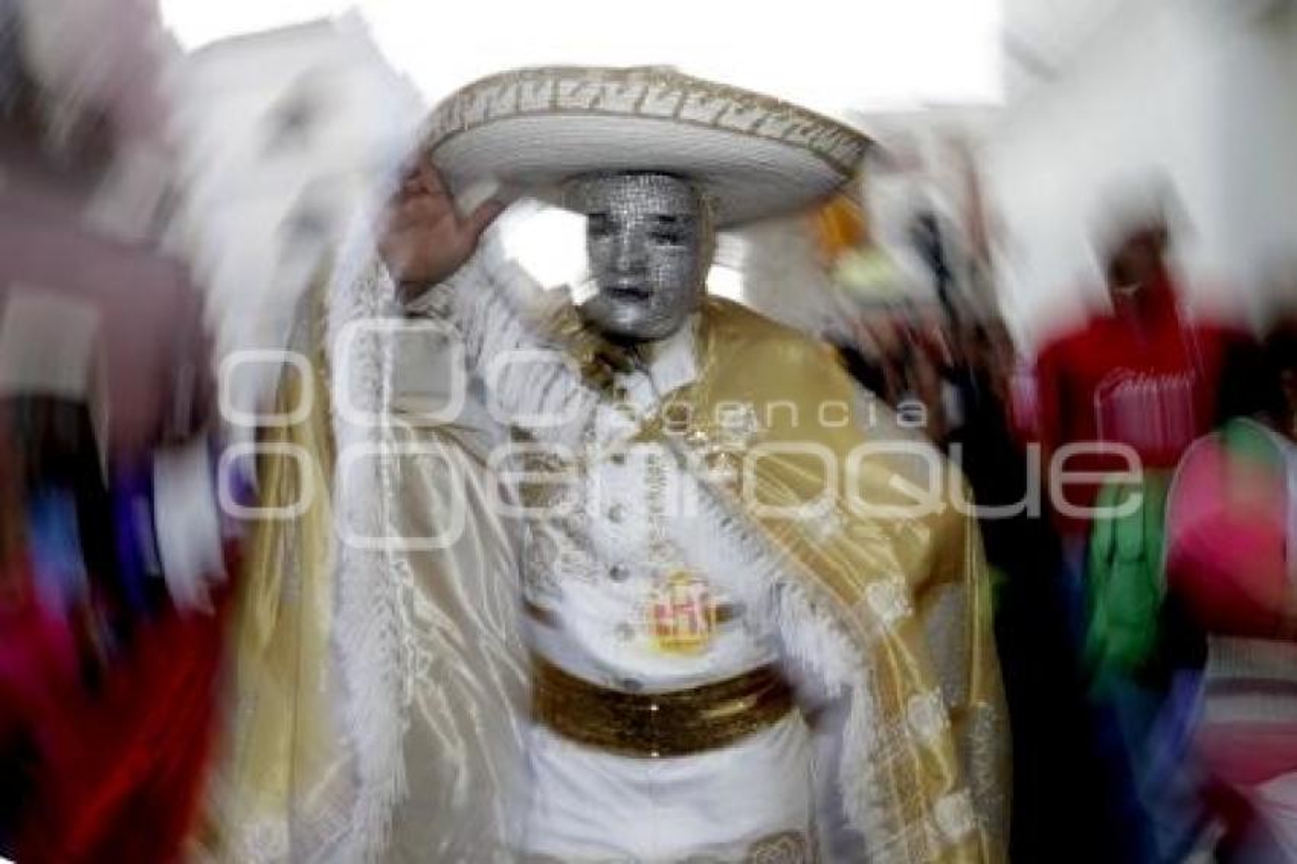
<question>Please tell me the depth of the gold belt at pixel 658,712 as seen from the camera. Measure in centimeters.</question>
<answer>277.1</answer>
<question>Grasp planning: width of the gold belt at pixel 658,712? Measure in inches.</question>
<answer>3.2</answer>
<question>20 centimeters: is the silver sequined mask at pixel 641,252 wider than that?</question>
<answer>no</answer>
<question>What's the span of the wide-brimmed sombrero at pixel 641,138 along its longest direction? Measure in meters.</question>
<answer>0.544</answer>
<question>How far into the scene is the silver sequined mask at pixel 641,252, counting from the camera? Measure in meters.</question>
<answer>2.762</answer>
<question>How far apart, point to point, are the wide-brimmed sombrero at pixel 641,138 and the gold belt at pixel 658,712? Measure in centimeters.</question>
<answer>72.2</answer>
